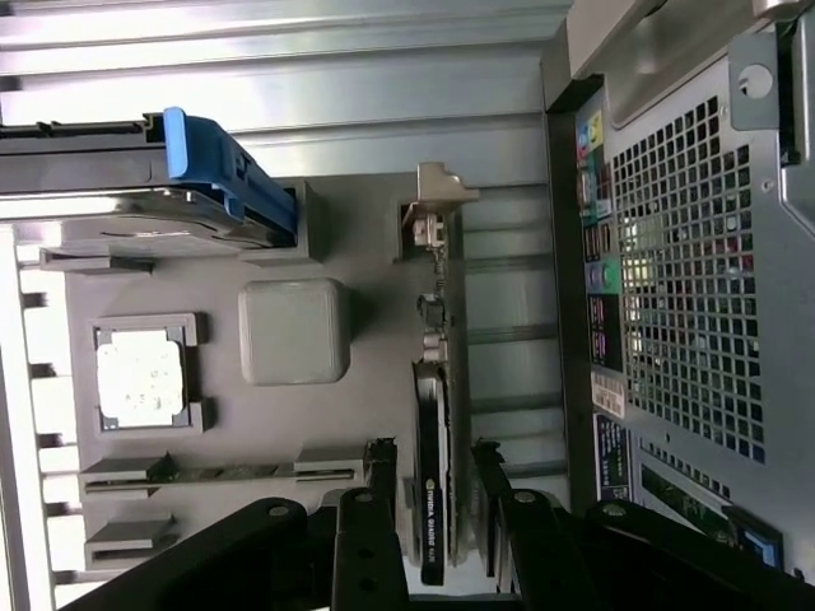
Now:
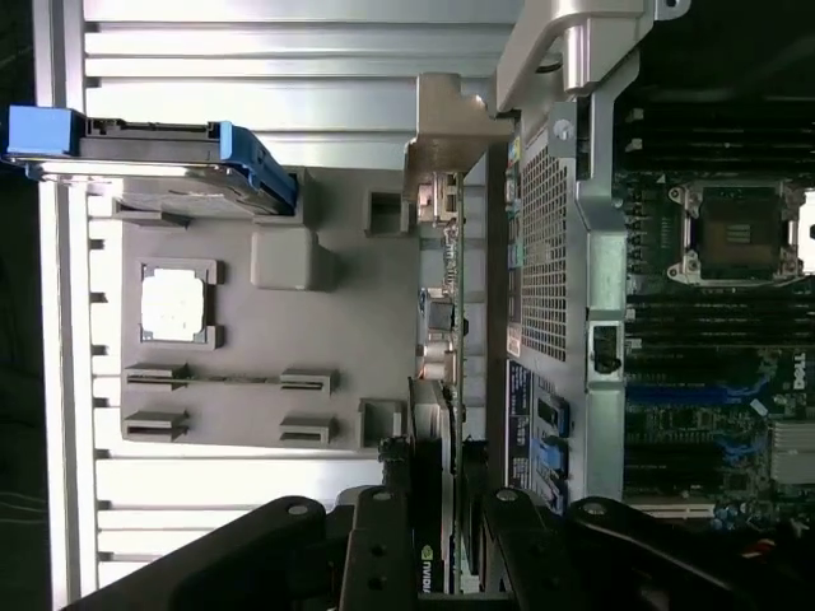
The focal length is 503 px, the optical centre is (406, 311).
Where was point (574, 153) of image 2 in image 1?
[777, 121]
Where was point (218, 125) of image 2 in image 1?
[160, 118]
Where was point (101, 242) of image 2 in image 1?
[39, 297]
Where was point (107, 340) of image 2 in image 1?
[58, 426]
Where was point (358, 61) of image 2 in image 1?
[363, 32]
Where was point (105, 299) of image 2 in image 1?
[51, 372]
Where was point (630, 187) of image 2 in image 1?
hidden
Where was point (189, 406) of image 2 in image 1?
[175, 509]
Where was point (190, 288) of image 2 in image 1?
[162, 354]
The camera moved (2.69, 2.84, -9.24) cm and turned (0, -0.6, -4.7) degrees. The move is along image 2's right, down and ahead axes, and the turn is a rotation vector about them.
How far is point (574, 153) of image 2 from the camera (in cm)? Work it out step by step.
Same point in image 1: (777, 121)
Lens distortion: small
Without the rotation = (777, 121) rotated by (0, 0.6, 4.7) degrees = (800, 151)
Parallax in x = 800 − 574 = 226 px
Pixels from centre = 800 − 406 = 394 px
Depth = (focal length × move right − pixels from centre × move ahead) / parallax = (503 × 2.69 − 394 × (-9.24)) / 226 = (1353.07 − (-3640.56)) / 226 = 4993.63 / 226 = 22.1 cm
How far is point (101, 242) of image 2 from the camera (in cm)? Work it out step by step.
Same point in image 1: (39, 297)
Lens distortion: small
Without the rotation = (39, 297) rotated by (0, 0.6, 4.7) degrees = (49, 268)
Parallax in x = 49 − 101 = -52 px
Pixels from centre = 49 − 406 = -357 px
Depth = (focal length × move right − pixels from centre × move ahead) / parallax = (503 × 2.69 − (-357) × (-9.24)) / (-52) = (1353.07 − 3298.68) / (-52) = -1945.61 / (-52) = 37.4 cm
